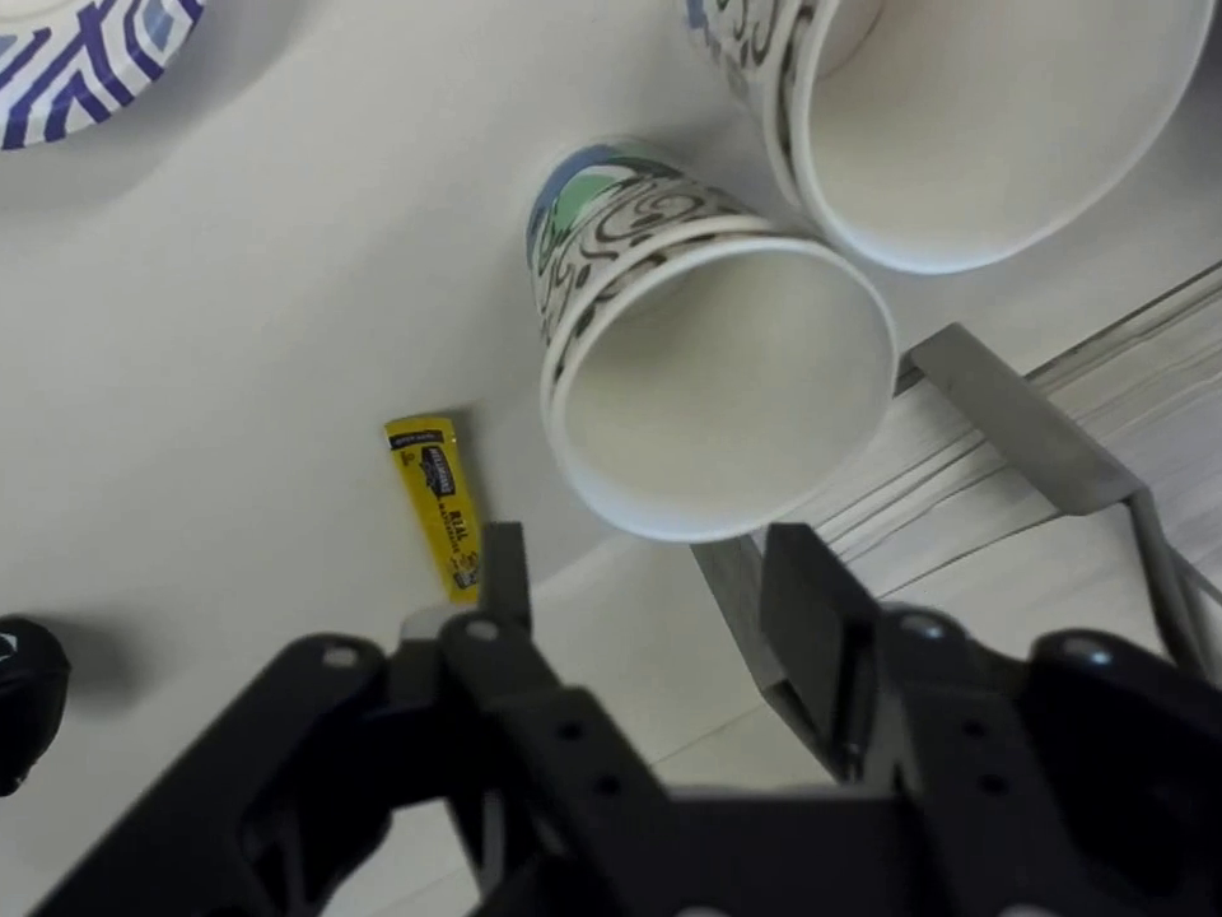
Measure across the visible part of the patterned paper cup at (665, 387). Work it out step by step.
True size ≈ 8.9 cm
Edges: (597, 512), (760, 217)
Apparent size = √((760 − 597)² + (512 − 217)²) = 337 px
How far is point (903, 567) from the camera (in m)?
0.332
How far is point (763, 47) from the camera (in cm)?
21.0
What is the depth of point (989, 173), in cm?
23.0
